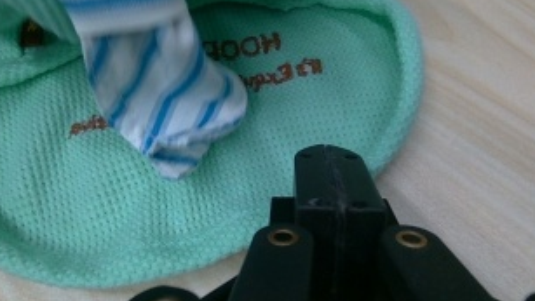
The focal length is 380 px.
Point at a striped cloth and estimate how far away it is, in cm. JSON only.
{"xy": [171, 98], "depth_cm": 10.9}
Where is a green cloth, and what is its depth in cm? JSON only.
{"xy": [49, 195], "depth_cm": 13.1}
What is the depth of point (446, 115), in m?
0.136
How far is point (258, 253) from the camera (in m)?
0.064
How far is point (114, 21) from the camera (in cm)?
9.5
